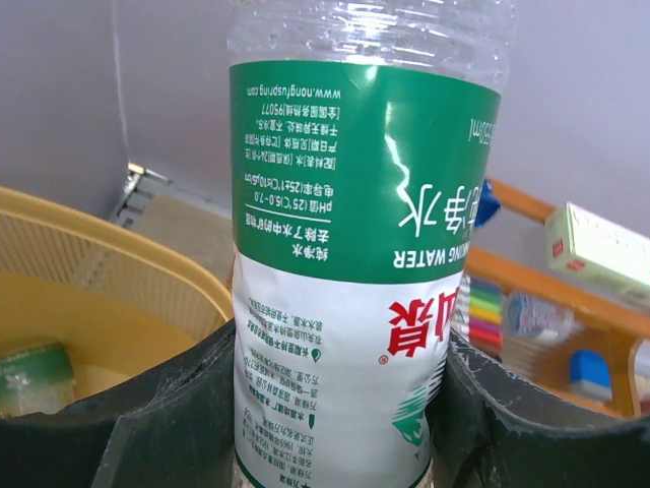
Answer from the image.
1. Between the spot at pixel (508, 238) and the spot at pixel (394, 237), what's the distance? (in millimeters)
About 344 mm.
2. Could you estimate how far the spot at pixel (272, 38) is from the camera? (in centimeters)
About 7.8 cm.
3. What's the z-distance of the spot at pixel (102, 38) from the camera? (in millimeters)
About 433 mm.
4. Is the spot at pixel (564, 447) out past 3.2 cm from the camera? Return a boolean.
True
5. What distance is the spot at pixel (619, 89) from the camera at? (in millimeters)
About 355 mm.
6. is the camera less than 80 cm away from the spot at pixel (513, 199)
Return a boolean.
True
